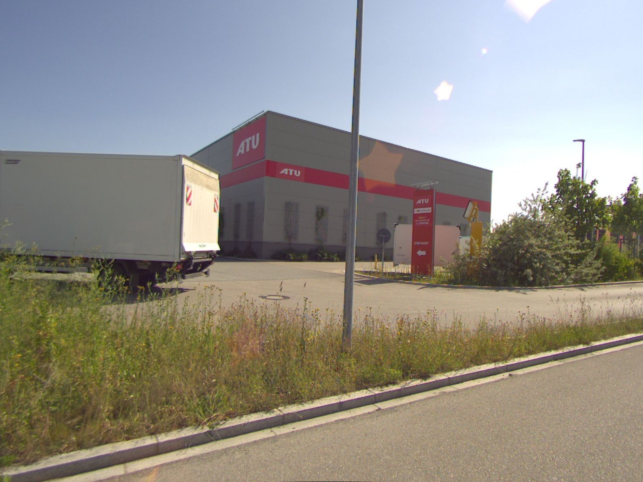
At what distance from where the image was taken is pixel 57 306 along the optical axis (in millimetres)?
4589

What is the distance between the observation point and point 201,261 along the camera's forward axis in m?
10.5

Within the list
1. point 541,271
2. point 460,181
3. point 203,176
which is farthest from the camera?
point 460,181

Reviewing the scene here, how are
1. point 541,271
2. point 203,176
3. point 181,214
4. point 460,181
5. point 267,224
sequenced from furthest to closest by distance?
point 460,181 → point 267,224 → point 541,271 → point 203,176 → point 181,214

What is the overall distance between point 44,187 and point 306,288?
6938 millimetres

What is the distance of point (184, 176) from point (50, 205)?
3.23 metres

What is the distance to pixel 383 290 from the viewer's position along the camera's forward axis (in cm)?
1178

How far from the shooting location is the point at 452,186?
36.4 metres

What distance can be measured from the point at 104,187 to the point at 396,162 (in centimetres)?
2604

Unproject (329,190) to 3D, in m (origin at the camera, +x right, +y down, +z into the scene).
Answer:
(0.59, -3.50, 28.50)

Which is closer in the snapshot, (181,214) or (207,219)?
(181,214)

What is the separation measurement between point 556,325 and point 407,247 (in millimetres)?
12845

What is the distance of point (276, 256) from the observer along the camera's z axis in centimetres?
2553

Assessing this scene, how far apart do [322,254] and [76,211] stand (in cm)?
1876

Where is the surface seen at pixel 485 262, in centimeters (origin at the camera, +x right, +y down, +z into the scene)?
(657, 83, 1565)

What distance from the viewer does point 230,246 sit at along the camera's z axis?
28951 millimetres

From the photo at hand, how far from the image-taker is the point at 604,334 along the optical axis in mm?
6412

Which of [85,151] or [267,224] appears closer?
[85,151]

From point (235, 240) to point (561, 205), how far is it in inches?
810

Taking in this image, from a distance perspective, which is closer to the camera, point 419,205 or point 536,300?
point 536,300

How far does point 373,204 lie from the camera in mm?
30881

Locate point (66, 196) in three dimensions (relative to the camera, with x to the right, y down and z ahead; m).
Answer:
(-5.87, -0.98, 9.28)

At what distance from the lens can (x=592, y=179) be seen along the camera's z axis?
1899cm
